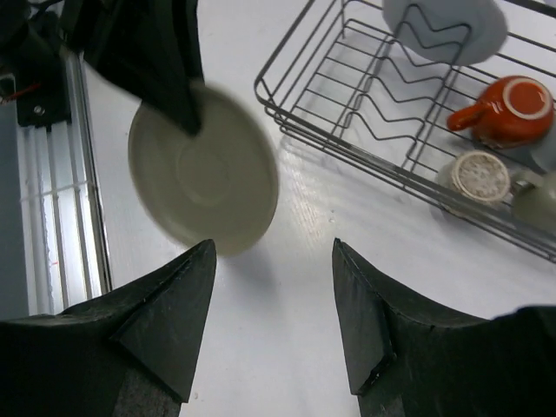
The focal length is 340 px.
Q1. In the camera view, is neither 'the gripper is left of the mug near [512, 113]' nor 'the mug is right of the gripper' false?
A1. yes

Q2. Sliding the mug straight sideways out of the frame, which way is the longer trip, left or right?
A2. left

